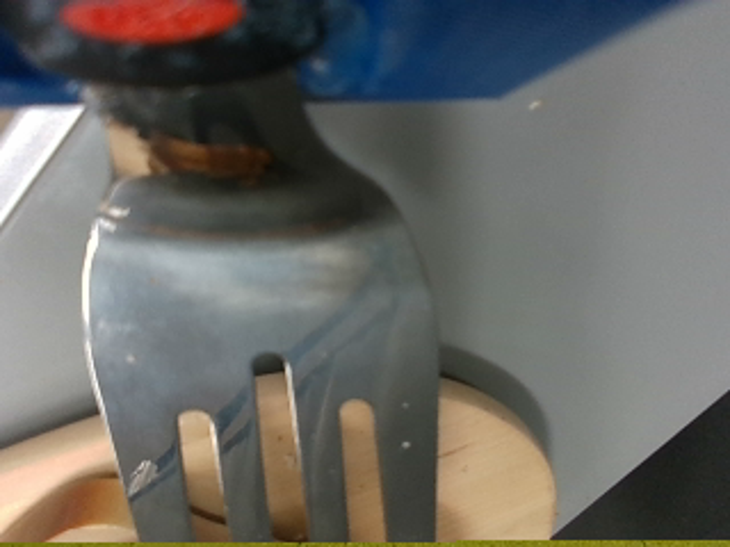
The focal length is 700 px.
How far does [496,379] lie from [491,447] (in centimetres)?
1.9

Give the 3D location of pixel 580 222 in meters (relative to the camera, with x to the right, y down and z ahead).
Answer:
(0.046, -0.011, 0.158)

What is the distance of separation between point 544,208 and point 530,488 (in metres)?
0.070

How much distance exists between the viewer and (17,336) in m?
0.145

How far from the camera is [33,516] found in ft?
0.470

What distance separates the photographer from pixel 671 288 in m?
0.173

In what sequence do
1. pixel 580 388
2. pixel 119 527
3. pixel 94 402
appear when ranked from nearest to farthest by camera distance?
pixel 119 527 → pixel 94 402 → pixel 580 388

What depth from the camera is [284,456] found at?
0.498 ft

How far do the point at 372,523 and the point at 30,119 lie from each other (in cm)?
11.5

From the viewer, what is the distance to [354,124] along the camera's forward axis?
13.6 cm

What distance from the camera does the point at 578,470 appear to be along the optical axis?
0.201 m

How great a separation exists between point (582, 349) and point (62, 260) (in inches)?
4.84

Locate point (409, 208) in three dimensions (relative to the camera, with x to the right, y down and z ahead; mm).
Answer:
(7, -13, 148)

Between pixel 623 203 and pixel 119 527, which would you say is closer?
pixel 119 527

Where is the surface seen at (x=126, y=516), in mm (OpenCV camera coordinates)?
(-48, 47, 134)

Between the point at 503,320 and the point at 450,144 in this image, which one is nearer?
the point at 450,144

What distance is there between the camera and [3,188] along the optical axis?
130mm

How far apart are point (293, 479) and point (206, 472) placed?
0.062ft

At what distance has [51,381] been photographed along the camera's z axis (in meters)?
0.152

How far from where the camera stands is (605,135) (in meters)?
0.148

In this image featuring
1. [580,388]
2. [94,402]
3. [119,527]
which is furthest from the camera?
[580,388]

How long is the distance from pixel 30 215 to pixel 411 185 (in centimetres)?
7.4

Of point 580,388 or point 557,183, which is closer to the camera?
point 557,183
